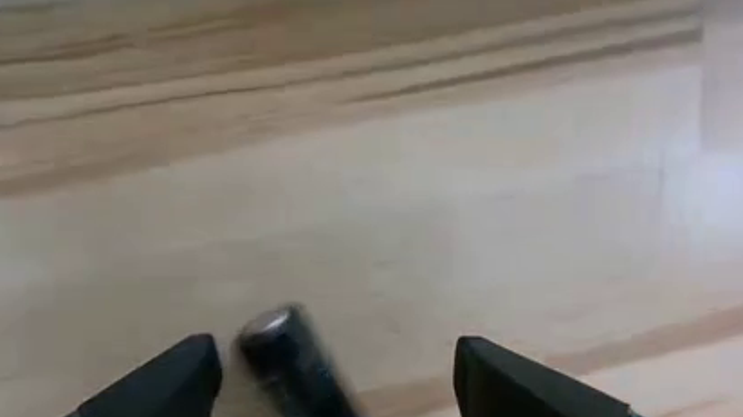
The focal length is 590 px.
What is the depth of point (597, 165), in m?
0.12
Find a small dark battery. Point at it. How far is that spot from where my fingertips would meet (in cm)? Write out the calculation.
Where the fingertips would meet: pixel (342, 367), depth ≈ 11.0 cm
Small dark battery: pixel (291, 365), depth ≈ 10.6 cm
Forward = object depth - fingertip depth = 10.6 - 11.0 = -0.4 cm
Right of the fingertips ≈ -1.0 cm
Down from the fingertips ≈ -0.1 cm
Total distance = sqrt(forward^2 + right^2 + down^2) = sqrt((-0.4)^2 + (-1.0)^2 + (-0.1)^2) = 1.1 cm
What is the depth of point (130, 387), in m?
0.08
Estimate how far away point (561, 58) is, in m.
0.11
